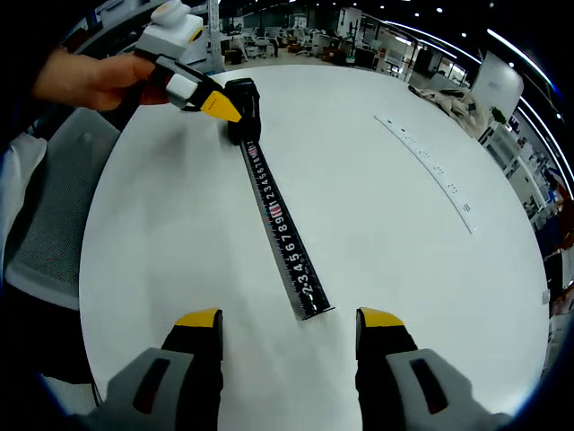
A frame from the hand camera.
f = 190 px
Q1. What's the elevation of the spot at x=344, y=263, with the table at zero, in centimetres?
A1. 0

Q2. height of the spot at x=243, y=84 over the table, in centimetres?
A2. 8

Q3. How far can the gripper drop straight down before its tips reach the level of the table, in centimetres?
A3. 3

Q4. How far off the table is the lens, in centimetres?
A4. 17

